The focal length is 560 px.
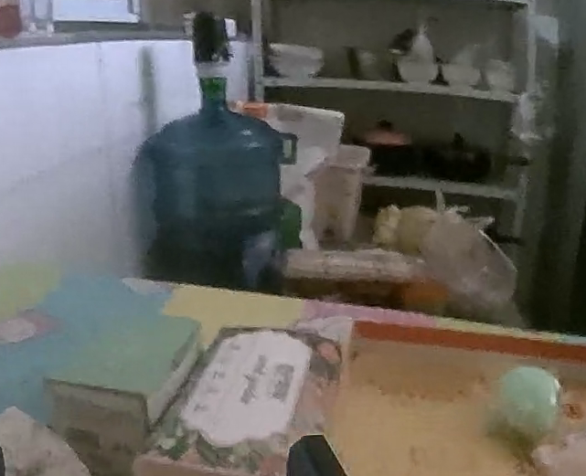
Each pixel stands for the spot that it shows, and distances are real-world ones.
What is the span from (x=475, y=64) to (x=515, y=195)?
485 mm

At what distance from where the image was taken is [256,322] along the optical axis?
496mm

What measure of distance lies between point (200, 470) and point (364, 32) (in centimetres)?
214.9

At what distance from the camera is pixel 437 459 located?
325mm

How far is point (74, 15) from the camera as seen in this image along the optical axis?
3.112 feet

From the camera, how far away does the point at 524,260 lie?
2.229m

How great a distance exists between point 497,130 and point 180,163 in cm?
153.4

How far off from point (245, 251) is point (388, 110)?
132.9cm

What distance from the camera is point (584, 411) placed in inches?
14.68

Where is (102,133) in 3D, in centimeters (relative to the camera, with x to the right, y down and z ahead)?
(-31.7, -18.3, 91.5)

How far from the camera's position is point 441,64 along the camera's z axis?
75.89 inches

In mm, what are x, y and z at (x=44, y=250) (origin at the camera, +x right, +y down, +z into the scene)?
(-352, 15, 749)

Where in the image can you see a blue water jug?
[216, 183]

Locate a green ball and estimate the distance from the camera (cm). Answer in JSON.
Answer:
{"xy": [525, 397], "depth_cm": 33.7}

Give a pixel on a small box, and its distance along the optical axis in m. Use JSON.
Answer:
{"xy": [107, 403], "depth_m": 0.275}

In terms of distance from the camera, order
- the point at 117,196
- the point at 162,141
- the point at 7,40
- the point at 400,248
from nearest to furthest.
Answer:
the point at 7,40, the point at 117,196, the point at 162,141, the point at 400,248

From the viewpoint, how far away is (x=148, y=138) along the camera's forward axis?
110.5cm

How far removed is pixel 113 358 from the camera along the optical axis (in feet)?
0.992

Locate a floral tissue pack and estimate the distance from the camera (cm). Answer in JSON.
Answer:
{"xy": [240, 403], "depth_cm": 28.0}

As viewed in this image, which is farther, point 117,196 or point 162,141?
point 162,141

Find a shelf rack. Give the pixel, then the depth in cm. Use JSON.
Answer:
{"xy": [391, 37], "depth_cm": 213.1}

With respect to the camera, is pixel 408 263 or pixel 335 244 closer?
pixel 408 263
